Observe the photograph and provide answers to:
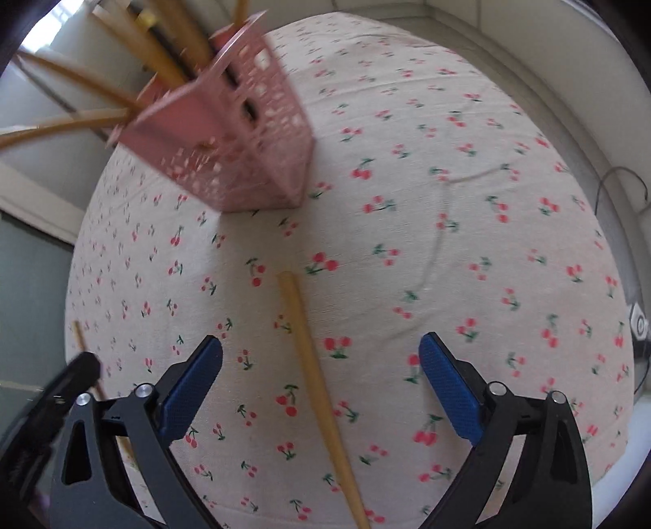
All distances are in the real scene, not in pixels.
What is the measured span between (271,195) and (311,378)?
0.10 meters

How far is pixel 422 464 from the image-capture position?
0.302ft

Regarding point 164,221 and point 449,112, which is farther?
point 164,221

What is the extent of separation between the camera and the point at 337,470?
0.10 m

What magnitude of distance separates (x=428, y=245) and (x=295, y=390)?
104 millimetres

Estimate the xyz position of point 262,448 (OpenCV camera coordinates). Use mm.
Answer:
(-34, 105, 116)

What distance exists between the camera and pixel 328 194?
0.15 meters

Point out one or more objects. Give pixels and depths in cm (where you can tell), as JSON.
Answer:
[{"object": "cable", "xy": [616, 168]}, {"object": "holder", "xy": [240, 142], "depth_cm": 9.3}, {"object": "thicker wooden stick", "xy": [315, 374], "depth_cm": 11.8}]

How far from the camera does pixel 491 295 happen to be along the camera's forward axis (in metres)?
0.11

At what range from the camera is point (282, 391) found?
12.4cm

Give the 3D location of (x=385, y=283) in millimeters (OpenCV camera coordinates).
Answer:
(33, 7, 125)

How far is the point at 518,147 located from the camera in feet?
0.40

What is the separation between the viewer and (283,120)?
0.12 metres

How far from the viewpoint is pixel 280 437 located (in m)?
0.12

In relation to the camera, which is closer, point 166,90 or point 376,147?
point 166,90

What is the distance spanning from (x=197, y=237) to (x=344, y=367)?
0.450 feet

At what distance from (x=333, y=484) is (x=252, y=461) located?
0.05 metres

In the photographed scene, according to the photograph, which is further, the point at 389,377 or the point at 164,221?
the point at 164,221
